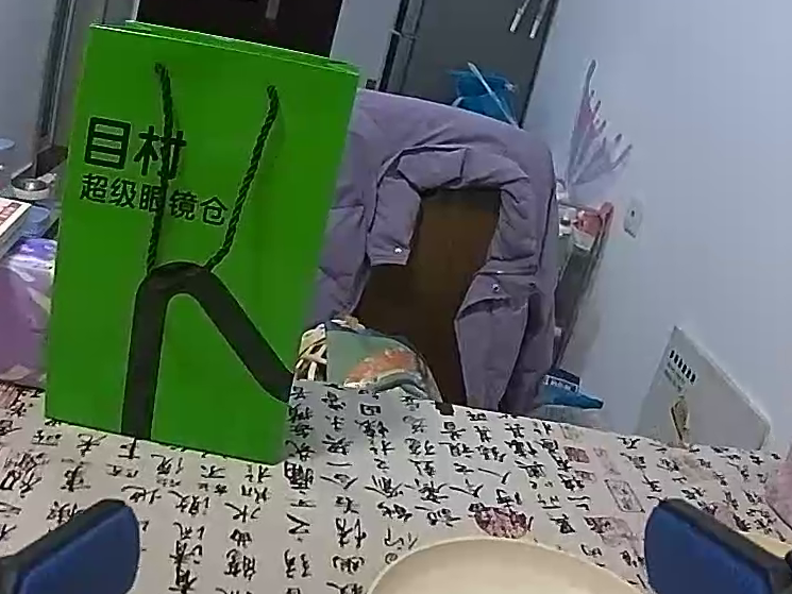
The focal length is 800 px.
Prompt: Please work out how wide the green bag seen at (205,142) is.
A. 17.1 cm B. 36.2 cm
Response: A

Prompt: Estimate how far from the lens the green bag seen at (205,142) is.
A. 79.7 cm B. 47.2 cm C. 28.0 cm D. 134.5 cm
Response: B

